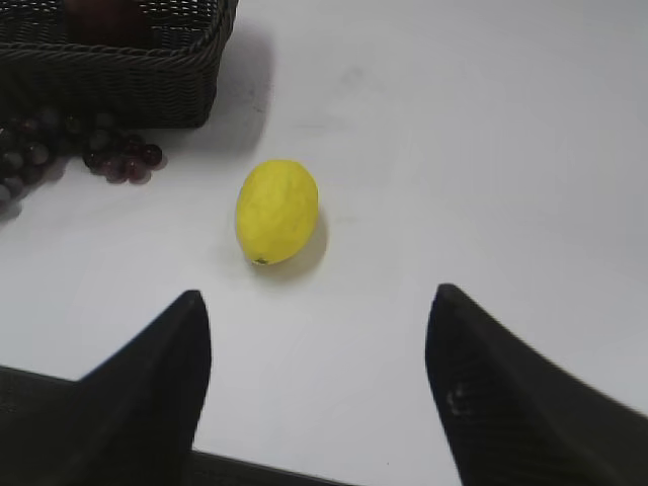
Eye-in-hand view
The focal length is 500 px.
1. Say the depth of pixel column 339, row 336. Tell me briefly.
34.9cm from the camera.
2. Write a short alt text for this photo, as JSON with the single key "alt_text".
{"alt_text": "A yellow fruit on a white table near dark grapes and a black woven basket, seen between two dark gripper fingers."}
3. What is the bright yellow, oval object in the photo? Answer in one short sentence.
It looks like a lemon.
4. Is pixel column 143, row 85 at less than 20cm from the camera?
no
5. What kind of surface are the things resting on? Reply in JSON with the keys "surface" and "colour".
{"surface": "smooth tabletop", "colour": "white"}
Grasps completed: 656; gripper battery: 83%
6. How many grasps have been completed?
656 grasps
